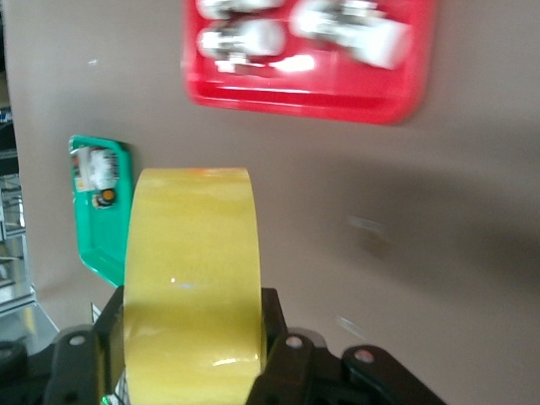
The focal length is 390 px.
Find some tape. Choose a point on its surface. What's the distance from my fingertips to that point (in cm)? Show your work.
Where the fingertips would meet: at (199, 308), depth ~ 16.4 cm
Tape: at (194, 343), depth ~ 12.6 cm
Ahead = object depth - fingertip depth = 12.6 - 16.4 = -3.8 cm
Right of the fingertips ~ 0.1 cm
Down from the fingertips ~ -0.2 cm
Distance = sqrt(ahead**2 + right**2 + down**2) = sqrt((-3.8)**2 + 0.1**2 + (-0.2)**2) = 3.8 cm
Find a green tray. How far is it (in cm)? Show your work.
Location: (101, 226)
Edges: (99, 139), (108, 281)
Apparent span = sqrt((108 - 99)**2 + (281 - 139)**2) = 142 px
True span ~ 32.4 cm
Distance = focal length * true span / apparent span = 390 * 32.4 / 142 = 89.0 cm
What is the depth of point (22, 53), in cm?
121.7
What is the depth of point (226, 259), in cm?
13.2
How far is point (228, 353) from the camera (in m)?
0.13
